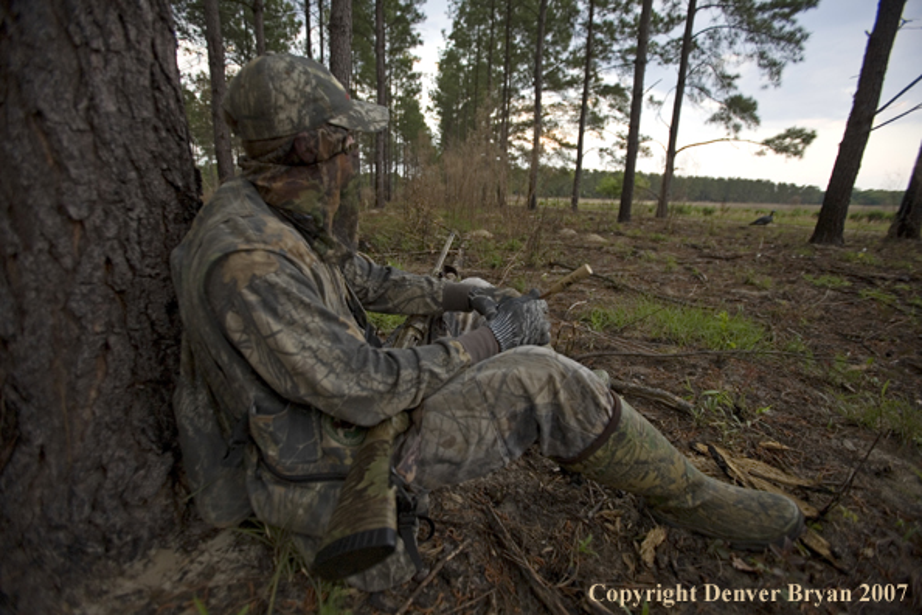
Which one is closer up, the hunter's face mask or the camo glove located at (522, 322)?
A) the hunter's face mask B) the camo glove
A
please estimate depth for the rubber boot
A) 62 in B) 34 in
B
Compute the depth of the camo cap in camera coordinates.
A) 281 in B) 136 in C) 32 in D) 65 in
C
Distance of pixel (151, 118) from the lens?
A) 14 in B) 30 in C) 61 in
B
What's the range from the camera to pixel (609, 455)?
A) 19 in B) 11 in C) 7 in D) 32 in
D
